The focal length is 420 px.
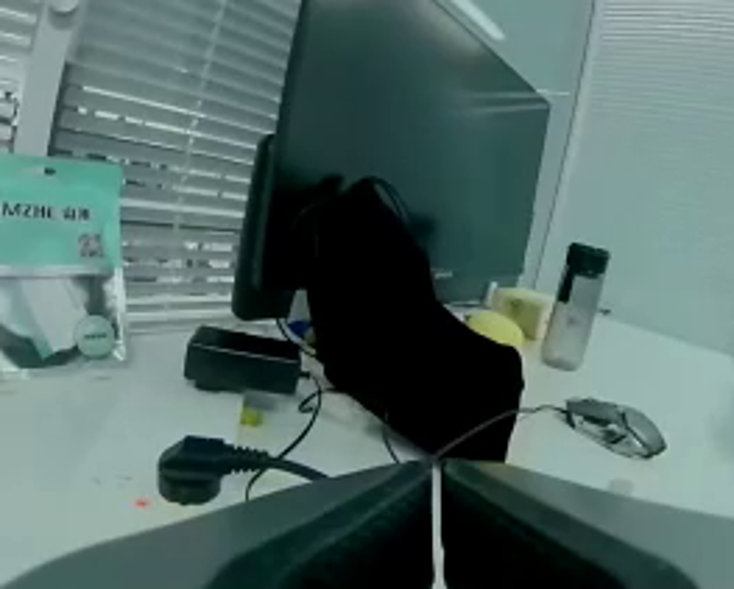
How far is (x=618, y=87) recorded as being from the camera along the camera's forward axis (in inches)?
41.91

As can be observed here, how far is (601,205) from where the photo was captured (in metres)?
1.14

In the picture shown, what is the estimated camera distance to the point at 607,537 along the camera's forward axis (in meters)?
0.06

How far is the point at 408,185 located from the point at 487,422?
0.943ft

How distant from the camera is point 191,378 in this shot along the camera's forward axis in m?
0.32

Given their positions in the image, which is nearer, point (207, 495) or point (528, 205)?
point (207, 495)

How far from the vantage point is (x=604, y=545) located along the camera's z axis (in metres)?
0.06

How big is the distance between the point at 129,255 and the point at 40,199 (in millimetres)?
128

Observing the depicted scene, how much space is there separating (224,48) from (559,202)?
1.11 meters

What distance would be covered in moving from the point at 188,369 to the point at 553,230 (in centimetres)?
122.1

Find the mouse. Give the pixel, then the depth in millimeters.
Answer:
(615, 431), 386 millimeters

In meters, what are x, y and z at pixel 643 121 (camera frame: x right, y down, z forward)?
(0.812, -0.514, 1.022)

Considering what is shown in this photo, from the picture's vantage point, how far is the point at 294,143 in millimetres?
368

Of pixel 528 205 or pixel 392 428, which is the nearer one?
pixel 392 428

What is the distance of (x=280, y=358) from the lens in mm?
335

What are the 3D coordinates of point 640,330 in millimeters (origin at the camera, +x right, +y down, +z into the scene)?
(723, 108, 979)

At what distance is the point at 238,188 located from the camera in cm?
53.4
